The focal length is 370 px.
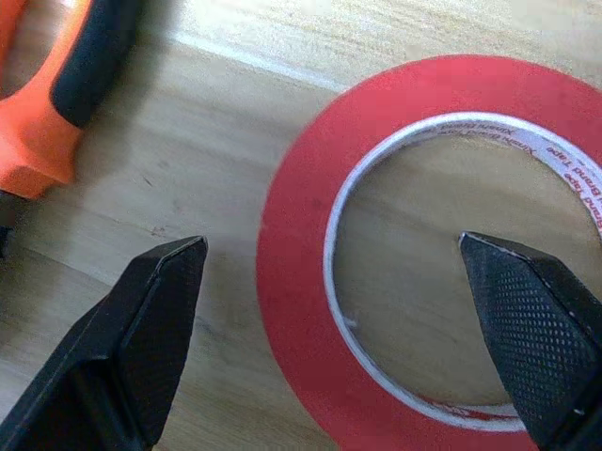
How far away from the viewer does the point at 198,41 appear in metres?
0.117

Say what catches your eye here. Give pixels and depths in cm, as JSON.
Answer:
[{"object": "tape", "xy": [414, 236], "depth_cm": 10.6}]

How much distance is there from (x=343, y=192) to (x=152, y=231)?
5.8 cm

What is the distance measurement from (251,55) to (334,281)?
7.5 centimetres

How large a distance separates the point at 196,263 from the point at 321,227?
3.3cm

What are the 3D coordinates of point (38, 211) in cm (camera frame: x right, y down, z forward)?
(-7.9, -0.4, 11.2)

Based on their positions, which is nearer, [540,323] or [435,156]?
[540,323]

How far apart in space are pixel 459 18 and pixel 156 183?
10.5 cm

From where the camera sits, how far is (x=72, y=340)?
0.060m

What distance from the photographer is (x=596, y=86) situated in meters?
0.108

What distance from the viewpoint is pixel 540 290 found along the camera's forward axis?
0.223 ft

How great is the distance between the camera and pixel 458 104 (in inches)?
3.95

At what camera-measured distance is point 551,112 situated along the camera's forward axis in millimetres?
99

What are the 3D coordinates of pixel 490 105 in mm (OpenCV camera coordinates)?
(53, -33, 100)

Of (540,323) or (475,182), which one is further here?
(475,182)

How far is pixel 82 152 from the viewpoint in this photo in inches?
4.50

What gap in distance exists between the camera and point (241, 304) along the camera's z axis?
10.6 cm

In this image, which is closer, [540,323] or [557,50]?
[540,323]
